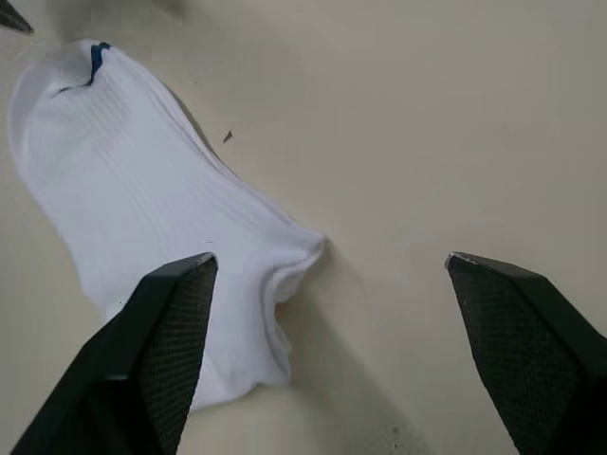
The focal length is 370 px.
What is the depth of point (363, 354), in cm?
14.0
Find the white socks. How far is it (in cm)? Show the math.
Pixel: (161, 218)
Endpoints: (86, 296), (221, 161)
Apparent span = √((221 − 86)² + (296 − 161)²) = 191 px
Physical span ≈ 9.0 cm
Distance from the camera = focal length × physical span / apparent span = 370 × 9.0 / 191 = 17.4 cm
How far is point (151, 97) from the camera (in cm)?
20.7
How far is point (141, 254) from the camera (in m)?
0.17
